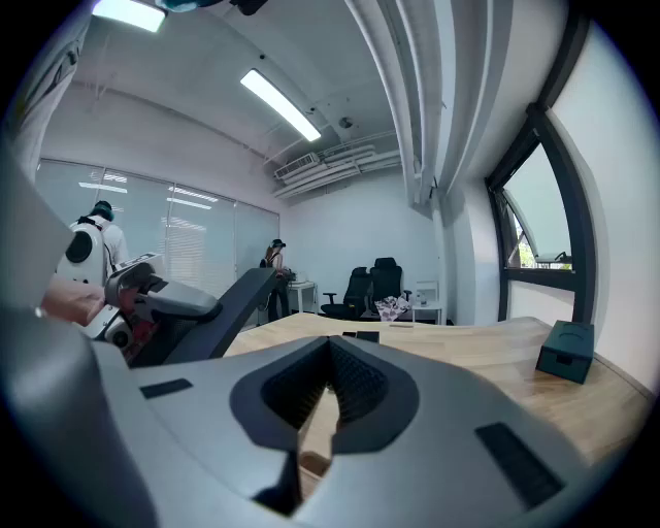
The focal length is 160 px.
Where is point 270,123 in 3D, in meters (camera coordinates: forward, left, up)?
(2.108, 1.035, 2.397)

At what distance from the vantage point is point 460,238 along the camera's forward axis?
153.9 centimetres

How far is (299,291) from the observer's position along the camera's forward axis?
2.784 meters

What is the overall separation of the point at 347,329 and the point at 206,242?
8.527 ft

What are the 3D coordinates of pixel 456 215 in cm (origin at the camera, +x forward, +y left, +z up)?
(158.0, -156.0, 55.9)

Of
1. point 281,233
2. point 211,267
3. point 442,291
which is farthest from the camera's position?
point 281,233

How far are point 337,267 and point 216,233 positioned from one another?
2303 mm

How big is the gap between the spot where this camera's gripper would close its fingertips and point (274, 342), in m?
0.647

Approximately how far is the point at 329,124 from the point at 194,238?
2.746m

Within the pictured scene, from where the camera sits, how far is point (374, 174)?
2.773m

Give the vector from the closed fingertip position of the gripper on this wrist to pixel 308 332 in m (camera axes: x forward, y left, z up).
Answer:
(0.621, 0.097, -0.305)

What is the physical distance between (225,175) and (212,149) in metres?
0.577

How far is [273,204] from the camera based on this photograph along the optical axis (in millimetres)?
3427

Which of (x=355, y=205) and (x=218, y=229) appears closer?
(x=218, y=229)

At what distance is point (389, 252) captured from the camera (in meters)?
2.614

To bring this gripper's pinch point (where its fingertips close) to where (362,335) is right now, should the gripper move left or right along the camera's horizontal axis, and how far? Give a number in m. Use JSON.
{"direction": "right", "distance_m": 0.107}

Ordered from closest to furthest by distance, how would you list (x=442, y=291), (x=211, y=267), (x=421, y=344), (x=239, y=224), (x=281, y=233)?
(x=421, y=344) → (x=442, y=291) → (x=211, y=267) → (x=239, y=224) → (x=281, y=233)

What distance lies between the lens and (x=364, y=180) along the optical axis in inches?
113.13

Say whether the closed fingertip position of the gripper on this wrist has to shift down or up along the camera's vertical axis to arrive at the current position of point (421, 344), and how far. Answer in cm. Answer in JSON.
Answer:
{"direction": "down", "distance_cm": 26.5}

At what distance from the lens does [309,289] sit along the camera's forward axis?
3.344 m

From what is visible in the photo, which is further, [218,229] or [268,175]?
[268,175]

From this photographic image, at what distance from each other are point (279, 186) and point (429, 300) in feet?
13.187

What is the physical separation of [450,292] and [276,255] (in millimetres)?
2898

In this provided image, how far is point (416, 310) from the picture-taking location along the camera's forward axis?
2.376 m

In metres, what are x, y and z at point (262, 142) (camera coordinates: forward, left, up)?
(2.546, 1.350, 2.352)

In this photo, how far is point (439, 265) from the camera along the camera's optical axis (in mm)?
1876

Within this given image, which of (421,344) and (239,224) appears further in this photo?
(239,224)
